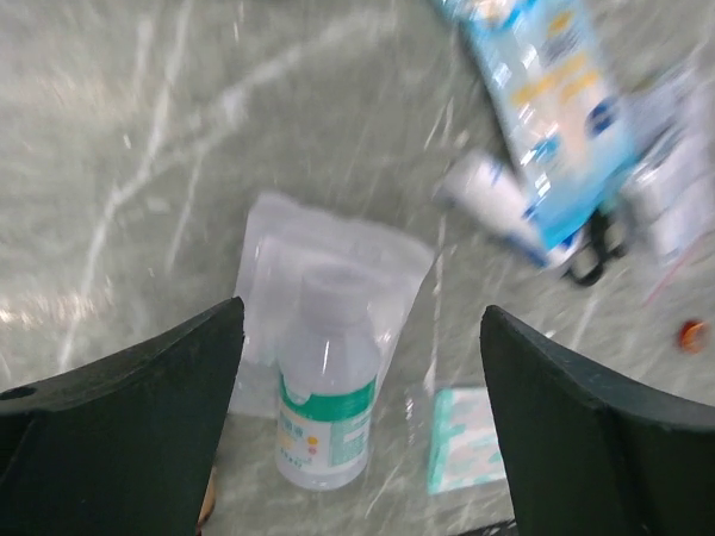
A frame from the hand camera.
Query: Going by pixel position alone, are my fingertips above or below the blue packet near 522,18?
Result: below
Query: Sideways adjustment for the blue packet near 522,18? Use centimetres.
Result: right by 8
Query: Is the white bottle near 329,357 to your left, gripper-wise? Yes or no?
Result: yes
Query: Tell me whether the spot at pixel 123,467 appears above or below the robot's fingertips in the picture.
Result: below
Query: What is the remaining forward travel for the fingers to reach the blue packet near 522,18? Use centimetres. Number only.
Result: 16
